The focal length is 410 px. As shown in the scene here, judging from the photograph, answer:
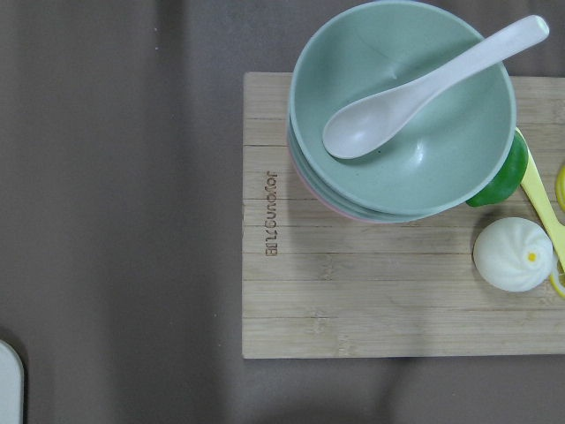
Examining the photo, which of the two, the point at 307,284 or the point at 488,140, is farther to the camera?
the point at 307,284

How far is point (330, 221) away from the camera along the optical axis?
0.341m

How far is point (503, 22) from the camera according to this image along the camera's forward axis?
0.369m

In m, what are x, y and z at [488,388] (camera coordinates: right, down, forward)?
(0.175, 0.152, 0.347)

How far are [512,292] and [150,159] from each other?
1.075ft

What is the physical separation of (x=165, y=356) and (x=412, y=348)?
206 mm

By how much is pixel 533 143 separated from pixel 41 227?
426mm

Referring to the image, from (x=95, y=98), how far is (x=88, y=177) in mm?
68

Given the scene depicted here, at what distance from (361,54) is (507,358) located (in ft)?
0.920

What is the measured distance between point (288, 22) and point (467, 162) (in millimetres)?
202

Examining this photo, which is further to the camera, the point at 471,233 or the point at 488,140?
the point at 471,233

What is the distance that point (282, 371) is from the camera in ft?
1.124

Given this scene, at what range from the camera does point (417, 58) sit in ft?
0.930

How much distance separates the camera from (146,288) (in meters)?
0.342

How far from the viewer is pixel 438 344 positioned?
13.41 inches

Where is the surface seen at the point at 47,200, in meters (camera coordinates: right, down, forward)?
(-0.199, -0.009, 0.344)

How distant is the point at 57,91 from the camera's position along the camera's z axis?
0.349 metres

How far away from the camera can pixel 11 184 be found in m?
0.344

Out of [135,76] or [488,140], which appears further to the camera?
[135,76]

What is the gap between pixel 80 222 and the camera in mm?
344

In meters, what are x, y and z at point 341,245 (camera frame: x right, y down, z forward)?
(0.048, 0.029, 0.340)
